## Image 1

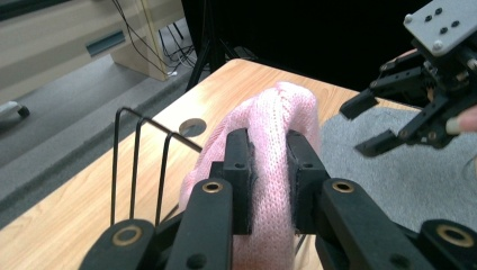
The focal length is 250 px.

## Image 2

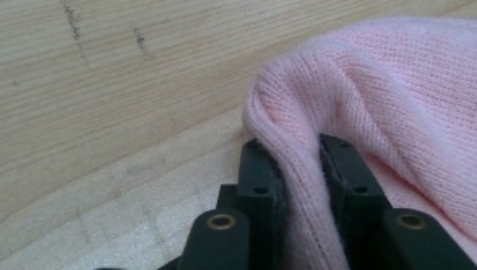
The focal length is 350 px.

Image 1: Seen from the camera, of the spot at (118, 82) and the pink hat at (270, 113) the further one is the spot at (118, 82).
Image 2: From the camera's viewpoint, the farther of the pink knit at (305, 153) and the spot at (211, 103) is the spot at (211, 103).
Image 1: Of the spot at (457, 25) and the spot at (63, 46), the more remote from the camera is the spot at (63, 46).
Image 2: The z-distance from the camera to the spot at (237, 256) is 61 mm.
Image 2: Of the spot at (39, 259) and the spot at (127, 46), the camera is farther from the spot at (127, 46).
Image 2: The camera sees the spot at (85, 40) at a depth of 138 mm.
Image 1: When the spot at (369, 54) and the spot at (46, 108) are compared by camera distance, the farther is the spot at (46, 108).
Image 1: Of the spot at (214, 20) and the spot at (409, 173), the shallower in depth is the spot at (409, 173).
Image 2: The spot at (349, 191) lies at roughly 77 mm from the camera.
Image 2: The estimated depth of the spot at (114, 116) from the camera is 126 mm.
